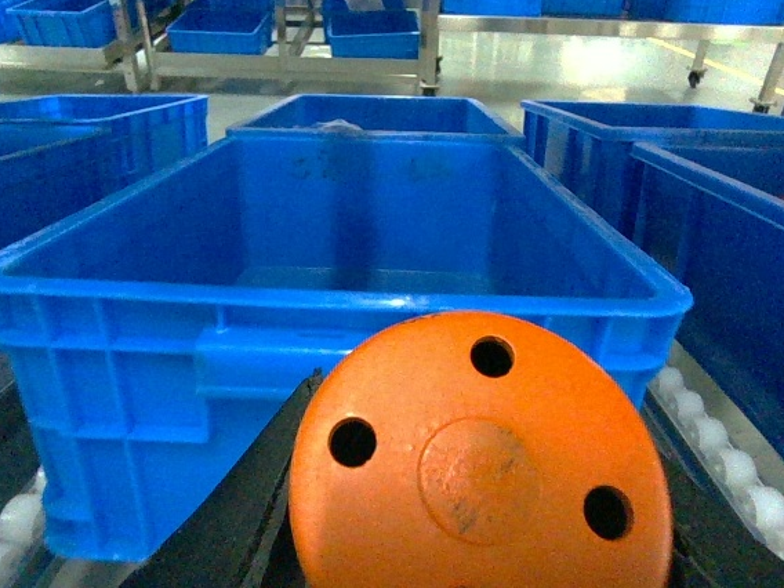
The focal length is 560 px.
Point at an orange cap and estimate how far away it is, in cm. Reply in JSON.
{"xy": [469, 453], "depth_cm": 6.2}
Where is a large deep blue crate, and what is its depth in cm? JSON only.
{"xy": [583, 140], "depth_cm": 72.4}
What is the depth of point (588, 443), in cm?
6.4
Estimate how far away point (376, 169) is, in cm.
62.1
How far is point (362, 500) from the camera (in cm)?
6.3
